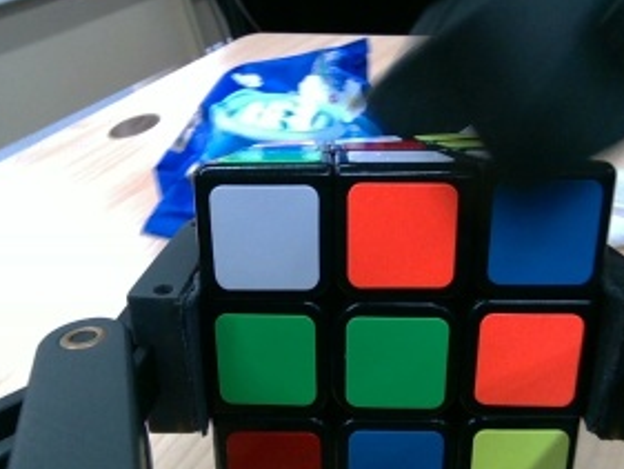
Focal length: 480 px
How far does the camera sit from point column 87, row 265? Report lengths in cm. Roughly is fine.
The depth is 29 cm.
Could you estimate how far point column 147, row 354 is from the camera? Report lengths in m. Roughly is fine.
Looks like 0.07 m.
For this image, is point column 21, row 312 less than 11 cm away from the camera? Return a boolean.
False
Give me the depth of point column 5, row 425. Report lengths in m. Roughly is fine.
Roughly 0.07 m.
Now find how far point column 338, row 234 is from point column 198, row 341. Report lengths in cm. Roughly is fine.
Best guess: 3 cm.
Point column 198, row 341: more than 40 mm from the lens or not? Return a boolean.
True
